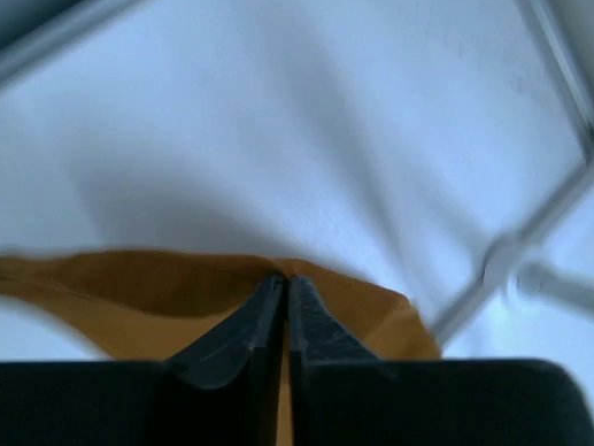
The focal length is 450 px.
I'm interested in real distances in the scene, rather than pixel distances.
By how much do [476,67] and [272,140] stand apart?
18.0 cm

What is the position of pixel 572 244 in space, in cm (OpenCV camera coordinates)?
(24.0, 1.9, 38.4)

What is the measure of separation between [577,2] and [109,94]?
370mm

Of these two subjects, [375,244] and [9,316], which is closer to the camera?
[9,316]

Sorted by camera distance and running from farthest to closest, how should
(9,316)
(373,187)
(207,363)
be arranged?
(373,187), (9,316), (207,363)

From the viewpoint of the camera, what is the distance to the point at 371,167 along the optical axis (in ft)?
1.14

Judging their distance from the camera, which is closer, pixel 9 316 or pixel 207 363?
pixel 207 363

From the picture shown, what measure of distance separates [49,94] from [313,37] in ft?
0.59

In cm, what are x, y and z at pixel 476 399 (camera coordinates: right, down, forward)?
(1.3, 1.3, 3.1)

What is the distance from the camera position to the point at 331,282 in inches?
12.93

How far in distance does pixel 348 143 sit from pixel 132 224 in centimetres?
16.6

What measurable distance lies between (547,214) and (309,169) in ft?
0.75

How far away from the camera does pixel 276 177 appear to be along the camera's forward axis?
328 millimetres

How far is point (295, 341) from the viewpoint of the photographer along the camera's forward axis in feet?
0.29

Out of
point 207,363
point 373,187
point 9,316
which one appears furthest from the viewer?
point 373,187

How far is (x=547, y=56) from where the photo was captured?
0.38m

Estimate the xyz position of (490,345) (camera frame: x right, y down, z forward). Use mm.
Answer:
(166, 105, 380)

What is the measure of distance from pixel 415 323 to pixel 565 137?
0.22 meters

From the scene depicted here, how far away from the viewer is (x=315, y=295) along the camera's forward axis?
0.390 feet

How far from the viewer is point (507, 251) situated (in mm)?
386

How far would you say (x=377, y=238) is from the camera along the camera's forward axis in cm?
35.5

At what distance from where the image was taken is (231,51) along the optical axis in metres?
0.31

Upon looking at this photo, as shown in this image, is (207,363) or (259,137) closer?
(207,363)
